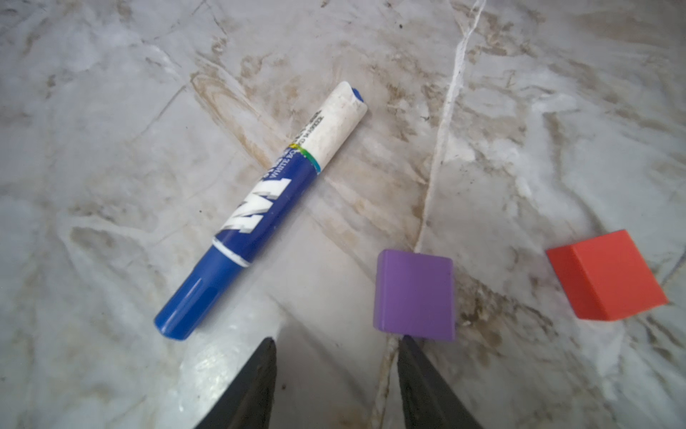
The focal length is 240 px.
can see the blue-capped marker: Y
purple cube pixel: x=415, y=295
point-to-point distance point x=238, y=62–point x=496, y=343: 19.5 centimeters
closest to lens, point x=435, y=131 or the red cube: the red cube
